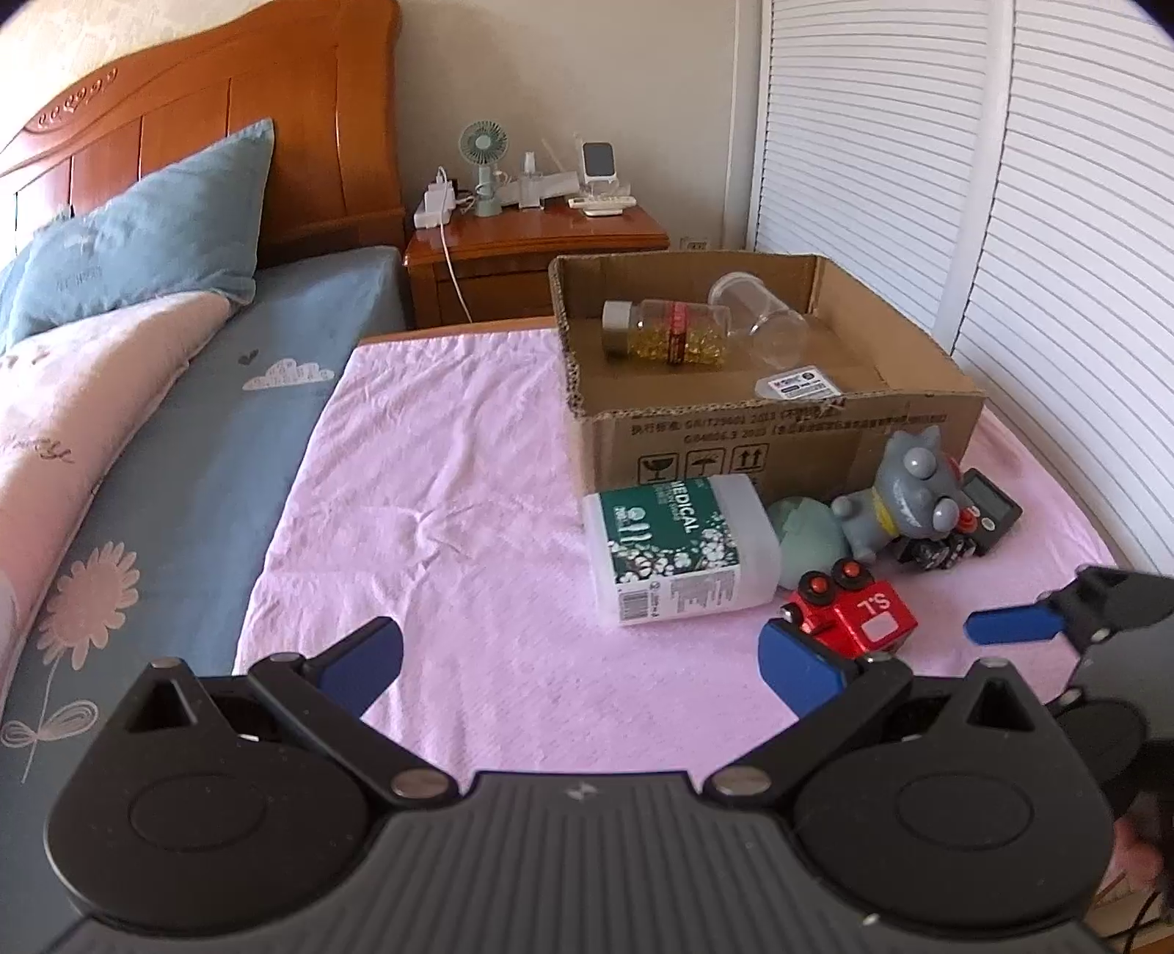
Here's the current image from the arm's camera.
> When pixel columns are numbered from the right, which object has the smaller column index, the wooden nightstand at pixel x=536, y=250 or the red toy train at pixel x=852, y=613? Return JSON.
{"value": "the red toy train"}
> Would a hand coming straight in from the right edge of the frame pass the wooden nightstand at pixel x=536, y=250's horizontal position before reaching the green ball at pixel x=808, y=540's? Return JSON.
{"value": "no"}
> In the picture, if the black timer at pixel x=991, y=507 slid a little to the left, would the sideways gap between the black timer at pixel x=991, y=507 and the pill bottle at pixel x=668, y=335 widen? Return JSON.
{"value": "no"}
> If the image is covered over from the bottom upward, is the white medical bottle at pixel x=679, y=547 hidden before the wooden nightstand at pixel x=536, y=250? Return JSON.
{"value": "yes"}
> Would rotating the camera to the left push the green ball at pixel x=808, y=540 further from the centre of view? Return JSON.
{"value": "yes"}
